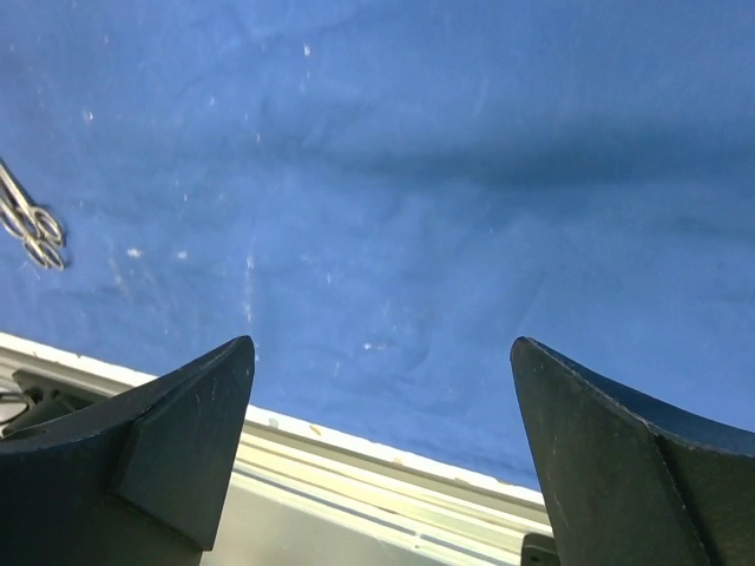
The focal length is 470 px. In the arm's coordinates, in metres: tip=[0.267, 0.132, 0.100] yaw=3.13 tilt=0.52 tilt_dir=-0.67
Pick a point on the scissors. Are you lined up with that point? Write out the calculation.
Scissors: at (27, 221)
Spot straight below the gripper: (460, 240)
Offset right in the image: about -0.343 m
Offset up in the image: about -0.051 m, after correcting for the viewing angle (in raw pixels, the point is above the landing spot)
Image right, in the arm's axes = (cos(yaw), sin(yaw)) = (cos(3.13), sin(3.13)) = (-1.000, 0.012)
Image up, in the arm's axes = (-sin(yaw), cos(yaw)) = (-0.012, -1.000)
Move = offset right * image right + offset up * image up = -0.343 * (-1.000, 0.012) + (-0.051) * (-0.012, -1.000) = (0.344, 0.047) m
Target = tip + move = (0.267, 0.132) + (0.344, 0.047) = (0.611, 0.179) m
Distance to move = sqrt(0.344^2 + 0.047^2) = 0.347 m
Lined up (within 0.02 m)? 0.347 >= 0.02, so no
